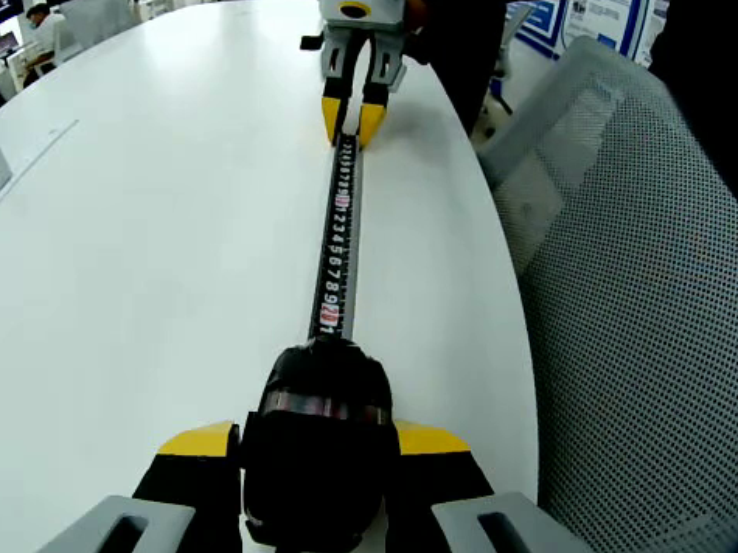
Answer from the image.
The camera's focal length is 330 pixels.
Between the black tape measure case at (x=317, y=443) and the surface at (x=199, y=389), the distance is 11.7 centimeters.
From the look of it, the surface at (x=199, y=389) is 16.1 centimeters from the camera.
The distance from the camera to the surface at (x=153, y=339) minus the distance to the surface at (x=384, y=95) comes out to -11.1 centimeters.
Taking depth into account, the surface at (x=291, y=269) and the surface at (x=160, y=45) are 82.2 centimeters apart.
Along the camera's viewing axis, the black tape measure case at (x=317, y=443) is 7.8 centimeters out.
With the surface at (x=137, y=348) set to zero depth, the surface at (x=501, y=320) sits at 5.9 centimeters.
